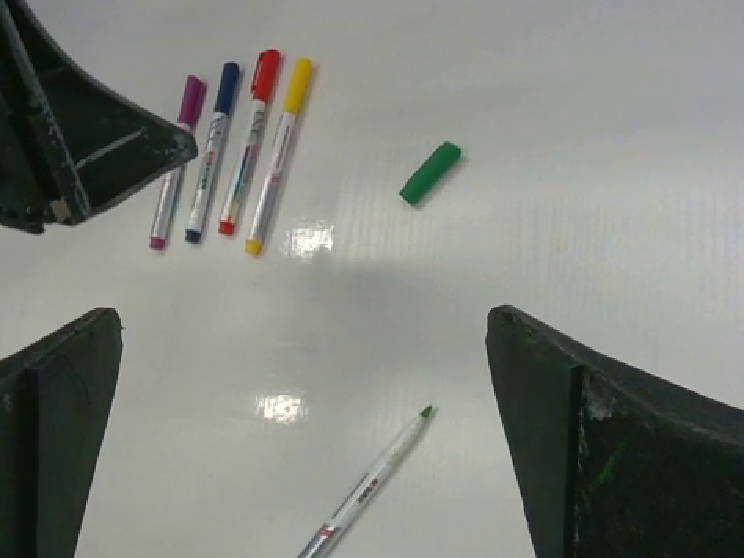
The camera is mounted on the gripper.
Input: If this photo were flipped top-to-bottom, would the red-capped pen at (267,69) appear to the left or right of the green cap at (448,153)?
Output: left
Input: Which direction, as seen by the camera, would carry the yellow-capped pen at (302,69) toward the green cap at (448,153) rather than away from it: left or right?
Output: right
